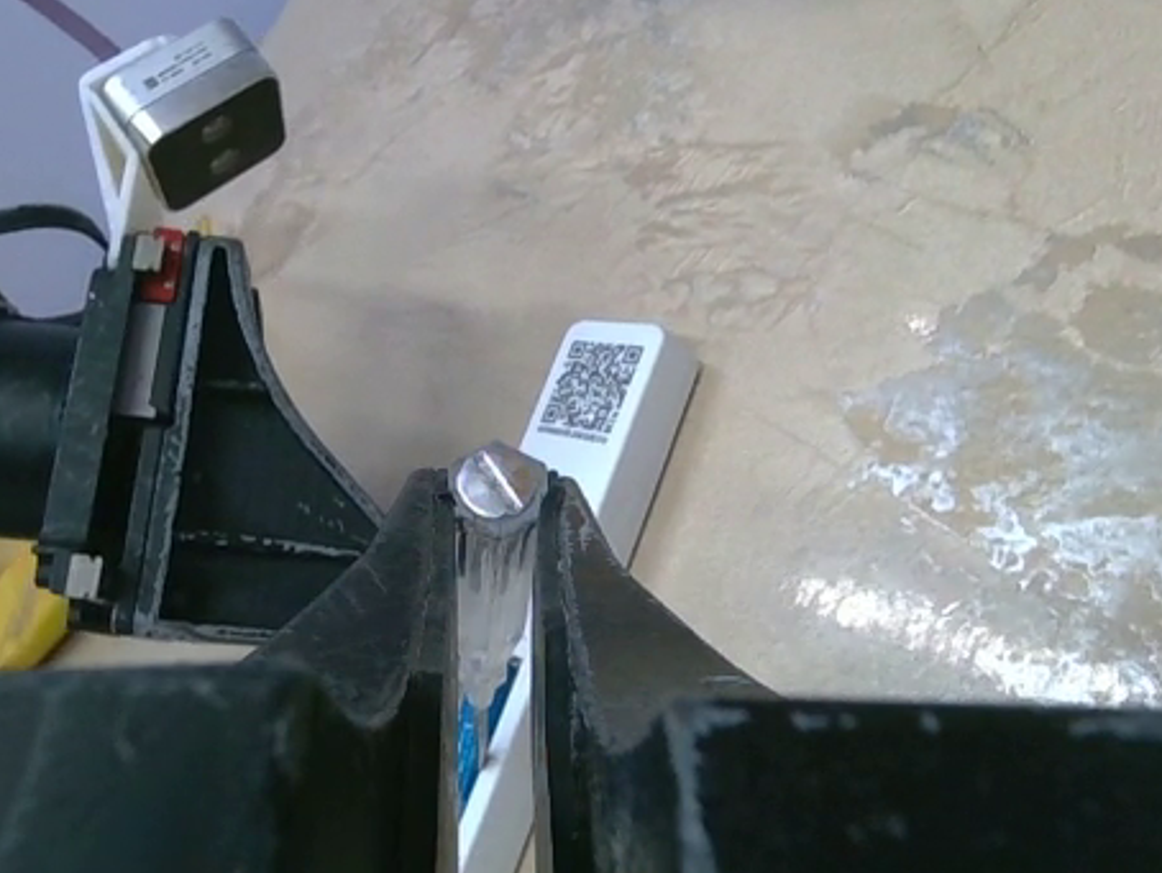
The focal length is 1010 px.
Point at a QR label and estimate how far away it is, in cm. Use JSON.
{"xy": [587, 395], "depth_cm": 26.8}
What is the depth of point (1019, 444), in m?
0.21
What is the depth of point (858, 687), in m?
0.21
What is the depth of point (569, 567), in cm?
11.0
